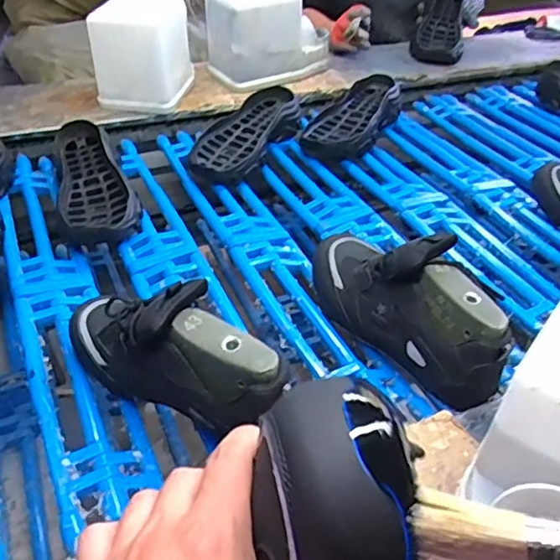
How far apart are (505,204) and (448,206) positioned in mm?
96

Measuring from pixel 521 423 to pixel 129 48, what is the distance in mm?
935

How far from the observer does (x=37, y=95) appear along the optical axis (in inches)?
46.04

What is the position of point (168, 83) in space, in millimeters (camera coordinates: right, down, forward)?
(-209, -367, 1121)

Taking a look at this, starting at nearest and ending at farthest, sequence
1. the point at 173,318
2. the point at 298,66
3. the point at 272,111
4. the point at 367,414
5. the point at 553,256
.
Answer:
the point at 367,414
the point at 173,318
the point at 553,256
the point at 272,111
the point at 298,66

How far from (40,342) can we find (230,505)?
20.96 inches

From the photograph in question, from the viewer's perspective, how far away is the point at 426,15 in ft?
5.140

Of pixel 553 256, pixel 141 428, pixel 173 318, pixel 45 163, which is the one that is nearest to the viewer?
pixel 173 318

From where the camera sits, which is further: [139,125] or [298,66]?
[298,66]

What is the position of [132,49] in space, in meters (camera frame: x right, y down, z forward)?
(-0.262, -0.410, 1.070)

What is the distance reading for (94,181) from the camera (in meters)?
0.942

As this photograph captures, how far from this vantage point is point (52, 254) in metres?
0.837

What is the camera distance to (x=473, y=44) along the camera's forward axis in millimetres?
1732

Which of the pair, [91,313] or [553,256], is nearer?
[91,313]

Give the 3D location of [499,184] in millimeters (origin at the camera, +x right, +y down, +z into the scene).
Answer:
(374, -164, 1024)

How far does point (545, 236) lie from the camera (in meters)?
0.920

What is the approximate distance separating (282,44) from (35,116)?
505mm

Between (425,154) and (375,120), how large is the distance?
11.6 centimetres

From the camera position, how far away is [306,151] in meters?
1.066

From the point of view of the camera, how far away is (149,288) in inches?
30.94

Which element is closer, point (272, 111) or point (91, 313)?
point (91, 313)

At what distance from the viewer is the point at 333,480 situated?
19.2 cm

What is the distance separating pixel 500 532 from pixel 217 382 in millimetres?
367
